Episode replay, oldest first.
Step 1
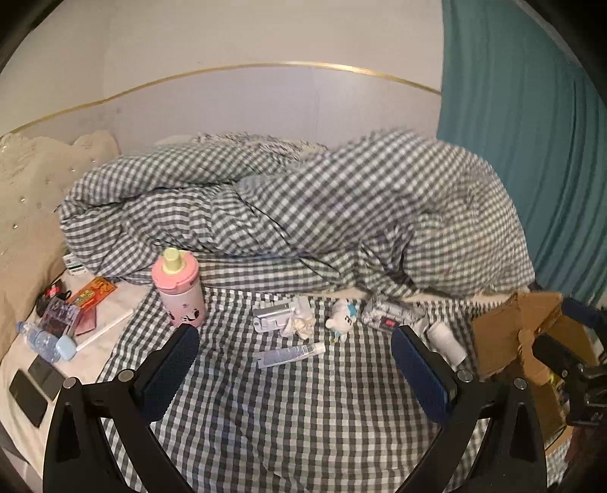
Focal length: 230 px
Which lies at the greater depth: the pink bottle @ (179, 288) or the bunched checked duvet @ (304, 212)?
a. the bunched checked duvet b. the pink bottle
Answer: a. the bunched checked duvet
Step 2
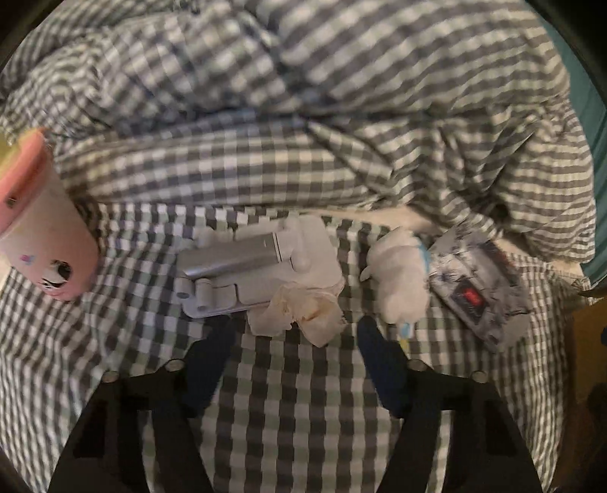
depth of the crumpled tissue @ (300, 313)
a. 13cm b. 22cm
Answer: a. 13cm
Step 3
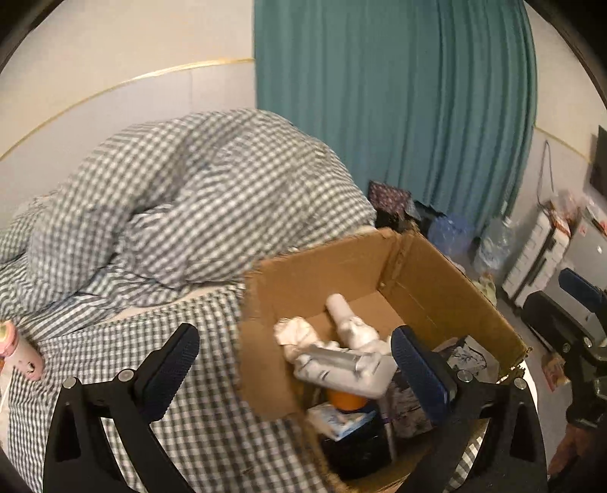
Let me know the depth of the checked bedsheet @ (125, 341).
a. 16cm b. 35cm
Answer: b. 35cm
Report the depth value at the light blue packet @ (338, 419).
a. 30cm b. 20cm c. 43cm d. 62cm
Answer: b. 20cm
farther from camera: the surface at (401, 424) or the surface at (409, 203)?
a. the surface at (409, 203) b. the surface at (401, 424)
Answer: a. the surface at (409, 203)
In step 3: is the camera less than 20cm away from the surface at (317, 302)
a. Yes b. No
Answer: b. No
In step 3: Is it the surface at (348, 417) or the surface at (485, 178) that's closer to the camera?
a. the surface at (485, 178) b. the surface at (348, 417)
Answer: b. the surface at (348, 417)
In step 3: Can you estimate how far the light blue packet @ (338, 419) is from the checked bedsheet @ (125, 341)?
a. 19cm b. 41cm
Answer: b. 41cm
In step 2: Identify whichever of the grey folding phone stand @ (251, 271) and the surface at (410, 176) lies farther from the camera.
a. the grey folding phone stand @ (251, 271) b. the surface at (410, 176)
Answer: b. the surface at (410, 176)
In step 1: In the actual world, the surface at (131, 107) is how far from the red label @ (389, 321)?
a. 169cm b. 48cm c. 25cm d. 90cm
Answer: a. 169cm
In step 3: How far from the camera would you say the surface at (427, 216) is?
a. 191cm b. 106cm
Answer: a. 191cm
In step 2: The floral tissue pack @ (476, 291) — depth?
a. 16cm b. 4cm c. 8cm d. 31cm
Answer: a. 16cm
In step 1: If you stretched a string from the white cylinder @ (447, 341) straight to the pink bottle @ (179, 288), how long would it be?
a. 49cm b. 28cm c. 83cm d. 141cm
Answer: a. 49cm
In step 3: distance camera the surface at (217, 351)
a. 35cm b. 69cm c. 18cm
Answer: a. 35cm
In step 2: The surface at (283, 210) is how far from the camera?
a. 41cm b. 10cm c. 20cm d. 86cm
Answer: c. 20cm
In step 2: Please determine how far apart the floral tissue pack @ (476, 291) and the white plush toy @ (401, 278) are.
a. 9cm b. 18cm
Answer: a. 9cm
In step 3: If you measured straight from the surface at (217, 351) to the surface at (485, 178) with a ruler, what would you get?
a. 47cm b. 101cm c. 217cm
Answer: c. 217cm
